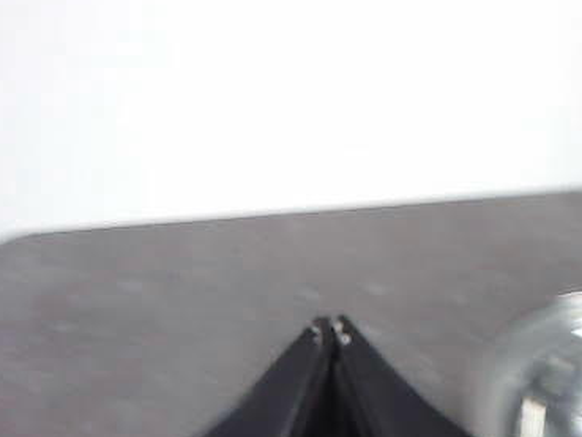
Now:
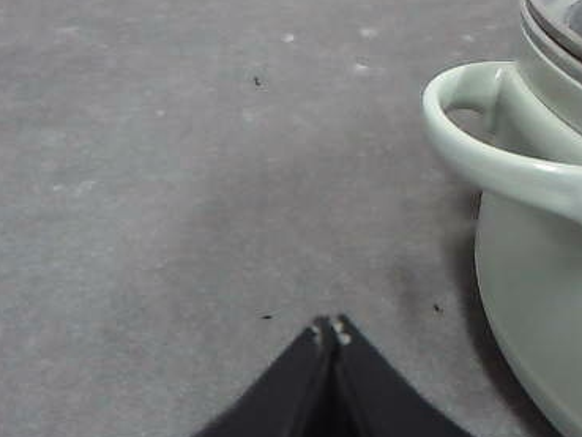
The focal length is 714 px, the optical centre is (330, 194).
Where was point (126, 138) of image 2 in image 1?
[181, 408]
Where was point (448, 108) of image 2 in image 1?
out of view
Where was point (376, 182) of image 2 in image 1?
out of view
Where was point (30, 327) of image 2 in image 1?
out of view
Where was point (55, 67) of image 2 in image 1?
[121, 328]
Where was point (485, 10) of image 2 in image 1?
[468, 264]
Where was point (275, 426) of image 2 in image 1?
on the gripper
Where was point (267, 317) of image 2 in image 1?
out of view
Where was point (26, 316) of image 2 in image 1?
out of view
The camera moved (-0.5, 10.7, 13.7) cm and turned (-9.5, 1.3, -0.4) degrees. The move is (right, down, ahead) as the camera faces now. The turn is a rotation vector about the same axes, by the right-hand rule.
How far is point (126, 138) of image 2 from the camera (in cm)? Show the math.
Match in image 1: (181, 408)
Lens distortion: small
With the camera's turn undone = (181, 408) rotated by (9.5, -1.3, 0.4) degrees = (168, 284)
Parallax in y = 284 − 138 = 146 px
Pixels from centre = 284 − 194 = 90 px
Depth = (focal length × move down − pixels from centre × move ahead) ÷ parallax = (714 × 10.7 − 90 × 13.7) ÷ 146 = (7639.8 − 1233) ÷ 146 = 6406.8 ÷ 146 = 43.9 cm
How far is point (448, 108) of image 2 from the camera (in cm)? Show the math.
Match in image 1: out of view, so can't triangulate
Estimated depth ≈ 21.1 cm
